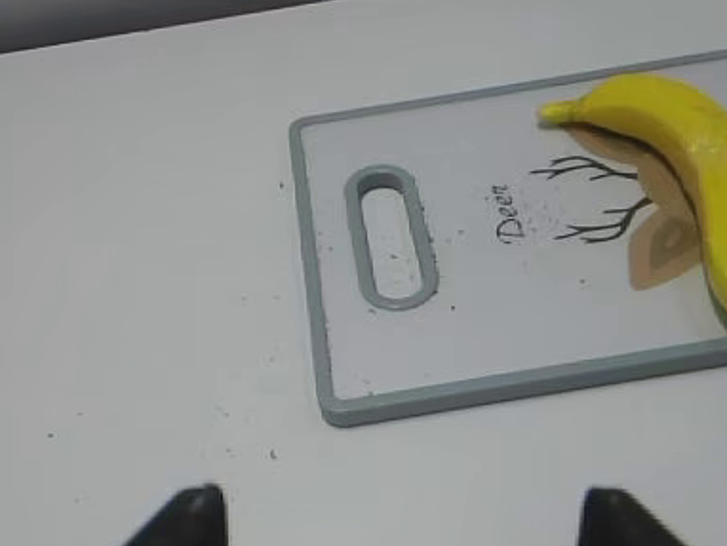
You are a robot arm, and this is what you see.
Could you estimate how far the point at (651, 156) is from the camera?
(A) 31.4 inches
(B) 20.4 inches
(B)
I need to know which of the point at (550, 484) and the point at (716, 115) is farther from the camera.
(A) the point at (716, 115)
(B) the point at (550, 484)
(A)
From this vantage point, how far off is the point at (2, 404)?
(A) 17.9 inches
(B) 3.7 inches
(C) 8.1 inches
(D) 1.7 inches
(A)
Of the point at (459, 240) and the point at (646, 16), which lies nearer to the camera?
(A) the point at (459, 240)
(B) the point at (646, 16)
(A)
How far does the camera sit from the point at (461, 202)?
(A) 10.2 inches
(B) 5.2 inches
(C) 20.2 inches
(D) 40.1 inches
(C)
What's the as-the-crow-flies distance from the point at (716, 115) to the point at (459, 240)?
(A) 5.8 inches
(B) 12.6 inches
(A)
